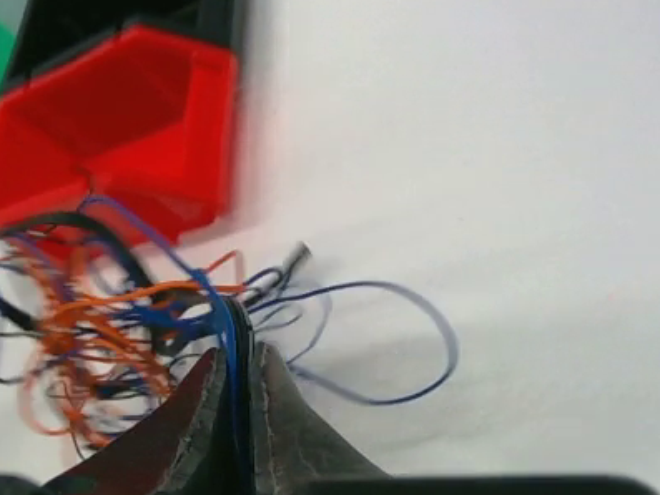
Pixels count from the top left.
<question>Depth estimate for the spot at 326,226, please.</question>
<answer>368 mm.</answer>
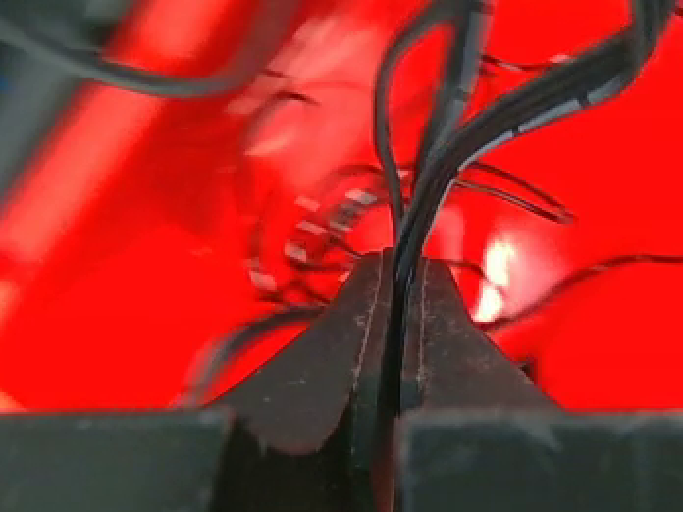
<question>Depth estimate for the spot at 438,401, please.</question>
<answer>79 mm.</answer>
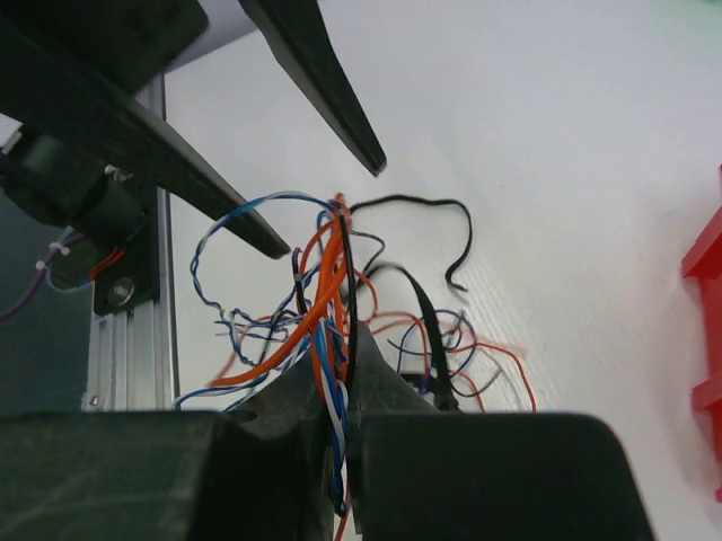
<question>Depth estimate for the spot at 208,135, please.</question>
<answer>529 mm.</answer>
